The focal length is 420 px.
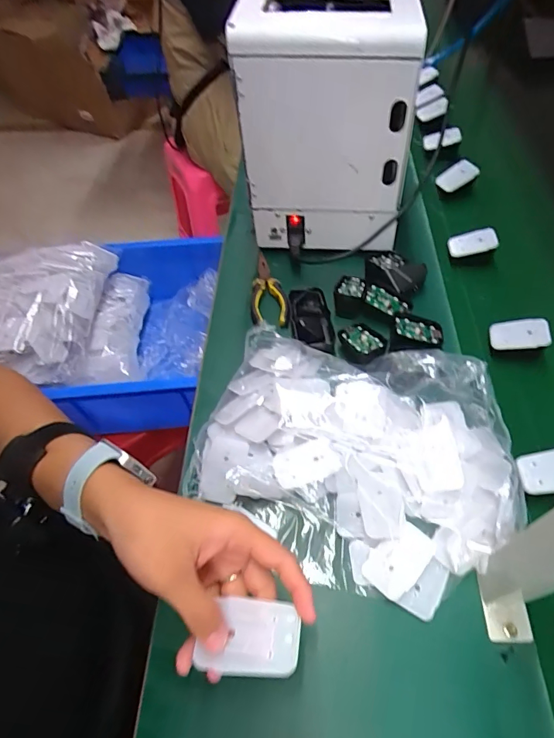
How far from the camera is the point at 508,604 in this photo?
341mm

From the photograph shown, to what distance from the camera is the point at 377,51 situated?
1.559 ft

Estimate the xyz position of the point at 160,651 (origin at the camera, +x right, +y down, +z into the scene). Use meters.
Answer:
(-0.100, 0.247, 0.344)

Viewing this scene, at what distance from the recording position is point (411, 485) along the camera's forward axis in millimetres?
399

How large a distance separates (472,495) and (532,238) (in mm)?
992

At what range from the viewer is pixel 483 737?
11.52 inches

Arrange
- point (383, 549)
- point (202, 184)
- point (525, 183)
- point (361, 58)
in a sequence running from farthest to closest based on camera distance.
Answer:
point (202, 184) > point (525, 183) > point (361, 58) > point (383, 549)

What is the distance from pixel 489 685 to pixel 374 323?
1.413 ft

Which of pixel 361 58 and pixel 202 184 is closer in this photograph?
pixel 361 58

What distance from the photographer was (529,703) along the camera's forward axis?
11.69 inches

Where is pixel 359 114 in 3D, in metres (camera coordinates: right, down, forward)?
(0.101, -0.294, 0.522)

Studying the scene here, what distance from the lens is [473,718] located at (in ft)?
0.99

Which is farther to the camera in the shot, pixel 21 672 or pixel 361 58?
pixel 361 58

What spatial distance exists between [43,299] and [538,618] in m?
0.84

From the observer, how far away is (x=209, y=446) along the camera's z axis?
0.47m

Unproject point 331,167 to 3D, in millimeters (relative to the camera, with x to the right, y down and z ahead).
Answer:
(76, -261, 582)

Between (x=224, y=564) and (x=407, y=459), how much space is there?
7.88 inches

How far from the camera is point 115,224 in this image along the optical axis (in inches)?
88.58

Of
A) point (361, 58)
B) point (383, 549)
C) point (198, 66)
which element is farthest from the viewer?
point (198, 66)

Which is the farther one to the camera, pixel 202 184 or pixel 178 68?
pixel 202 184

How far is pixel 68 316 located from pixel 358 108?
55.5 cm

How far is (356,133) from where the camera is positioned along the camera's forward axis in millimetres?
541

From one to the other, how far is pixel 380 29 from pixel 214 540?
53.7cm
